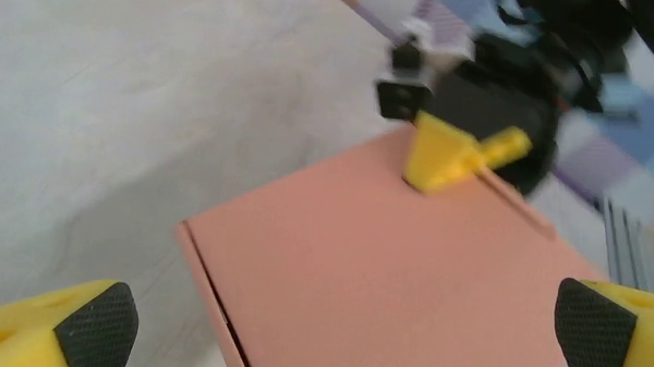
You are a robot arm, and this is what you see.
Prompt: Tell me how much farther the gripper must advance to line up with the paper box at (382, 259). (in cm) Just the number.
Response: 8.2

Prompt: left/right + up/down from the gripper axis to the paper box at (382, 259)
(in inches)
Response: right: 0.7; down: 2.4

